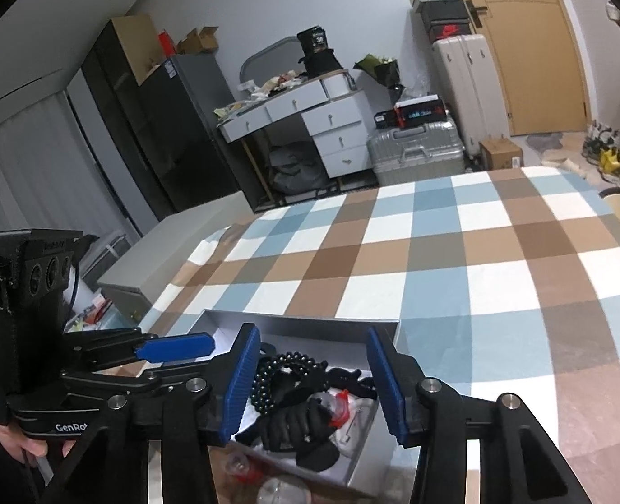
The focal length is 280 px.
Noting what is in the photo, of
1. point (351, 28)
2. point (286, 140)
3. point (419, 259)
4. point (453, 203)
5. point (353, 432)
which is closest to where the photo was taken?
point (353, 432)

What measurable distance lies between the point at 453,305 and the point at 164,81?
227.1 centimetres

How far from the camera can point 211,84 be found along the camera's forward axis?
181.1 cm

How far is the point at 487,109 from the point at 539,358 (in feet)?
4.86

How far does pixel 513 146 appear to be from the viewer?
3.288ft

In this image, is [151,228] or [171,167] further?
[151,228]

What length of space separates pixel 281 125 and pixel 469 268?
2.12 m

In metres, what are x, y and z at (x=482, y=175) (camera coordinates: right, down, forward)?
(0.278, -0.126, 0.377)

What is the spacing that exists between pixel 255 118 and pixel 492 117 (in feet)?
4.67

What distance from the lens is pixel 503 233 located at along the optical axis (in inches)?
10.05

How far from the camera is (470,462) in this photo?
0.359 feet

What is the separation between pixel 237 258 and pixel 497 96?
4.864 ft

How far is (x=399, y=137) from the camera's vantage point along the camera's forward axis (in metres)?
1.22

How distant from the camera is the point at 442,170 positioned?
1.21 meters

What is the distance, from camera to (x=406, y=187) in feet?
1.44

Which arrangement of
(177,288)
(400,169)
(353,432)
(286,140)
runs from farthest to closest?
(286,140) > (400,169) > (177,288) > (353,432)

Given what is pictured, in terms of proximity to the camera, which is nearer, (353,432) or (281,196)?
(353,432)

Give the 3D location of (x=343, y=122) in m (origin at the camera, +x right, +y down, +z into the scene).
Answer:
(0.191, -0.755, 1.499)

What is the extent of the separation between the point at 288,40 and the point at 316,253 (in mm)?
1932

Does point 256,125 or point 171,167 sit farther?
point 171,167

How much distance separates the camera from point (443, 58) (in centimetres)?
103.3

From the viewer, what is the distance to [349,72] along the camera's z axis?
1604mm

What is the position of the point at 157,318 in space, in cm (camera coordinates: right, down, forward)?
(-25.8, 11.1, 41.2)
